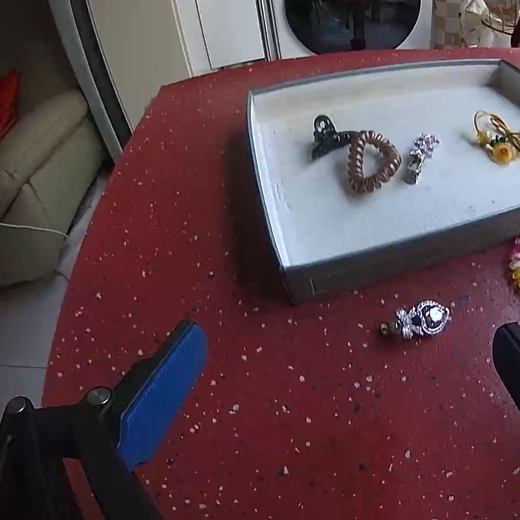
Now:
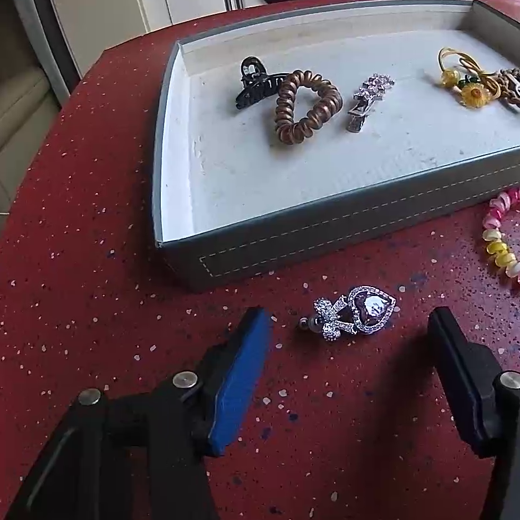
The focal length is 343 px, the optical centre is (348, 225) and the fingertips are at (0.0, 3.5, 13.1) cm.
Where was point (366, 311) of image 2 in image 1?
[430, 318]
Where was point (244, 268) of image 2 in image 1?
[338, 287]
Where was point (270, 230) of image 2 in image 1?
[362, 261]
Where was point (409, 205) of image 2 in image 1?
[456, 244]
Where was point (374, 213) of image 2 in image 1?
[431, 250]
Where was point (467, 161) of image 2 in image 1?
[500, 212]
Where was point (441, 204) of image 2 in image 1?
[479, 243]
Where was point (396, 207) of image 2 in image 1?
[447, 245]
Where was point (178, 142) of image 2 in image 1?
[266, 185]
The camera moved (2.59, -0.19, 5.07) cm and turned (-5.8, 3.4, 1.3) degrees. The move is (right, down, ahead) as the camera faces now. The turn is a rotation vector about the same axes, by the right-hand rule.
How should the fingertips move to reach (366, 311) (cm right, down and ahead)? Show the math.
Same point in image 1: (430, 318)
Lens distortion: too large to triangulate
Depth ≈ 12.2 cm
Right of the camera = (x − centre x) × depth / focal length = (366 − 348) × 12.2 / 343 = 0.6 cm
Down from the camera = (y − centre y) × depth / focal length = (311 − 225) × 12.2 / 343 = 3.1 cm
Offset = (right, down, depth) − fingertips = (0.6, 3.1, 12.2) − (0.0, 3.5, 13.1) = (0.6, -0.4, -0.9) cm
Between the fingers? yes
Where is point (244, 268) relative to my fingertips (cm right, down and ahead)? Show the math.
Same point in image 1: (338, 287)
Lens distortion: small
Corrected for the turn = (338, 287) rotated by (5.8, -3.4, -1.3) degrees = (319, 252)
Disparity in x = 319 − 244 = 75 px
Pixels from centre = 319 − 348 = -29 px
Depth = (focal length × move right − pixels from centre × move ahead) / disparity = (343 × 2.59 − (-29) × 5.07) / 75 = (888.37 − (-147.03)) / 75 = 1035.4 / 75 = 13.8 cm
Right of the camera ≈ -4.4 cm
Down from the camera ≈ 1.8 cm
Offset = (right, down, depth) − fingertips = (-4.4, 1.8, 13.8) − (0.0, 3.5, 13.1) = (-4.4, -1.7, 0.7) cm
Between the fingers? maybe
